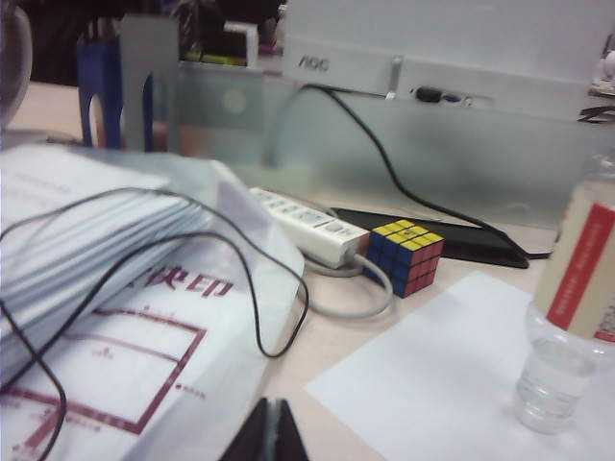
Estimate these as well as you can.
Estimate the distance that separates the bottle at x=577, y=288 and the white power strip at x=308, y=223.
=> Around 292 millimeters, point to point.
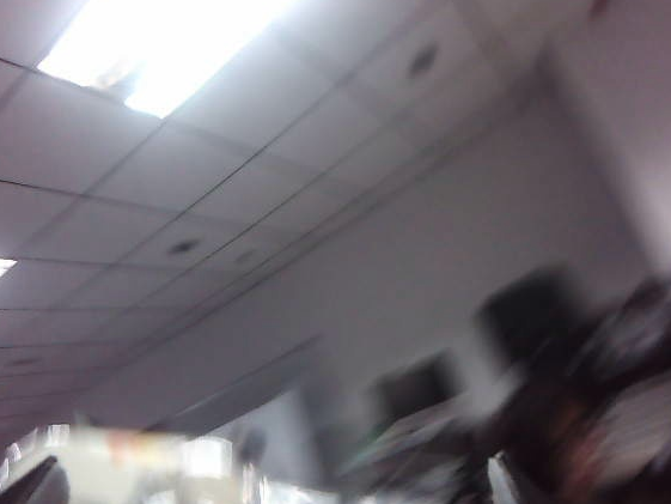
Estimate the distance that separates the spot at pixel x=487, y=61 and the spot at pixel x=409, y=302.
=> Around 1555 millimeters, point to point.
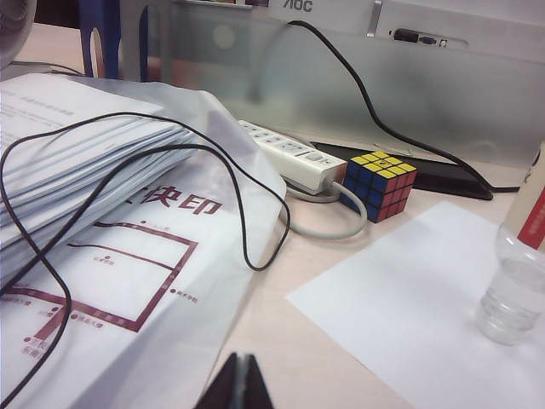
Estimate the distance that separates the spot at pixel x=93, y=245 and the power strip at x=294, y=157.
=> Around 250 millimeters, point to point.
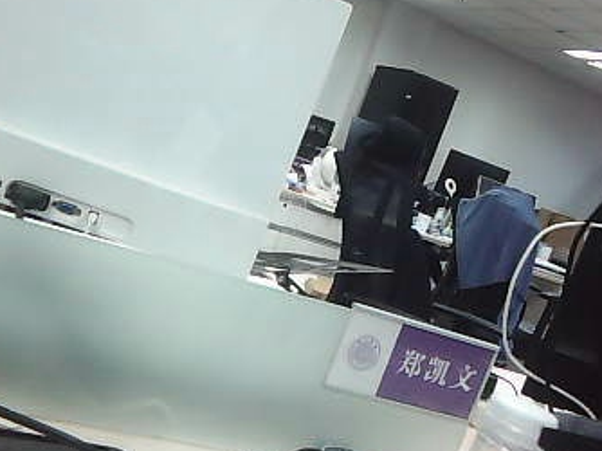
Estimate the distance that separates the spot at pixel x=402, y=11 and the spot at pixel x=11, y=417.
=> Around 6105 millimeters, point to point.
